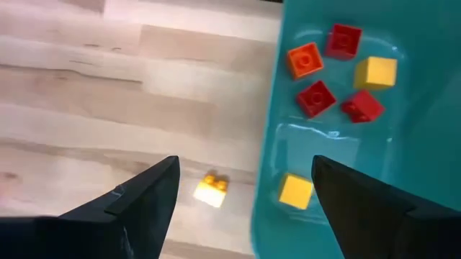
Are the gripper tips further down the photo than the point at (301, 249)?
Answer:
No.
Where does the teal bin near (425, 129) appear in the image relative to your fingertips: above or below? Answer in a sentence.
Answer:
The teal bin near (425, 129) appears above the fingertips in the image.
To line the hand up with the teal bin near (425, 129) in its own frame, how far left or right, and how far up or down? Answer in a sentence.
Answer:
You'd move 19.7 centimeters to the right and 3.3 centimeters down.
